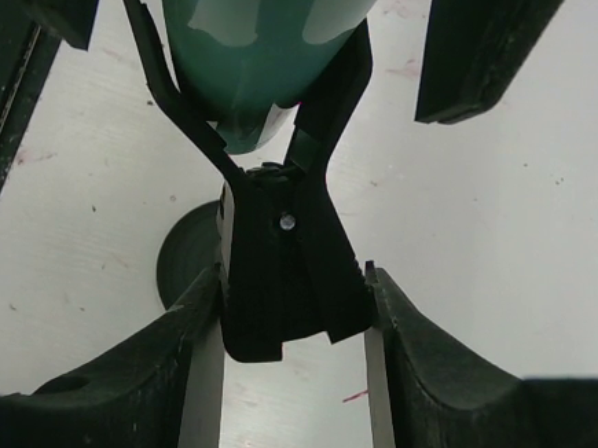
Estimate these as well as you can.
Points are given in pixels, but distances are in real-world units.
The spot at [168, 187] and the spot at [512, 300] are 29.4 cm apart.
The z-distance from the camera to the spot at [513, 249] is 45.1 cm.
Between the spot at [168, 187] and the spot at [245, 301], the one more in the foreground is the spot at [245, 301].
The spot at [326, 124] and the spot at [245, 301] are 4.5 cm apart.
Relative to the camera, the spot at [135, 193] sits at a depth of 41.1 cm.
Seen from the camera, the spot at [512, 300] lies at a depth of 44.6 cm.
